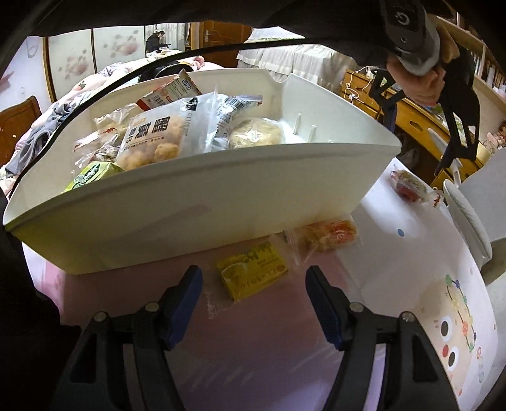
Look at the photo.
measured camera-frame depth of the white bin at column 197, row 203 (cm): 9.3
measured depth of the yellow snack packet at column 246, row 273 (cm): 12.2
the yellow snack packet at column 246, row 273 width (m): 0.028
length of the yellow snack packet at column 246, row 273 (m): 0.042
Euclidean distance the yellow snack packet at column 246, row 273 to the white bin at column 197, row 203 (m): 0.057
